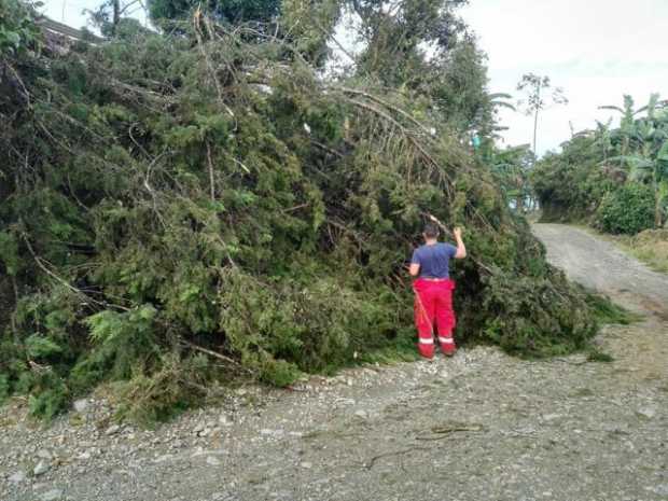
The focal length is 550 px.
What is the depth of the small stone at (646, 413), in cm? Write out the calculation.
Opposite edges: (636, 410), (655, 415)
Real span ≈ 15.4 cm
Span in pixels = √((655 - 636)² + (415 - 410)²) = 20 px
Depth = focal length · real span / span in pixels = 550 · 15.4 / 20 = 423.5 cm
